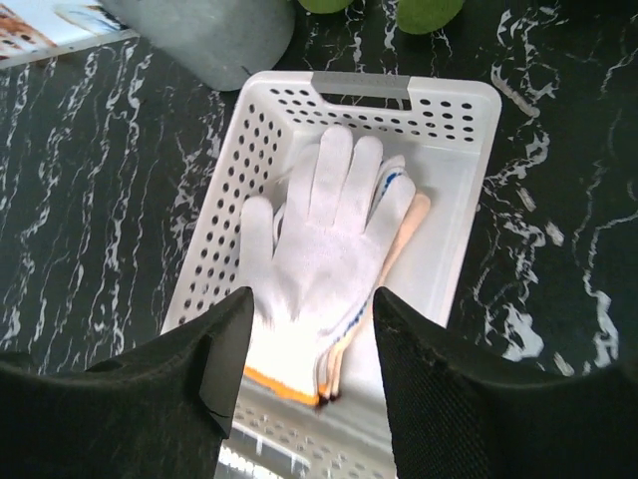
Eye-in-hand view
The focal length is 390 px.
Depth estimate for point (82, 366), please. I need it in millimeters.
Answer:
457 mm.
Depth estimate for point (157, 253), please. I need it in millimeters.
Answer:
447 mm.
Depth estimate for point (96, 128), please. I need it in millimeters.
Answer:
538 mm.
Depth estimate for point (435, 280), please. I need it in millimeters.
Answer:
319 mm.
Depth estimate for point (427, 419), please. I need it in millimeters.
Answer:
80 mm.
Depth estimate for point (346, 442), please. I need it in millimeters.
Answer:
323 mm.
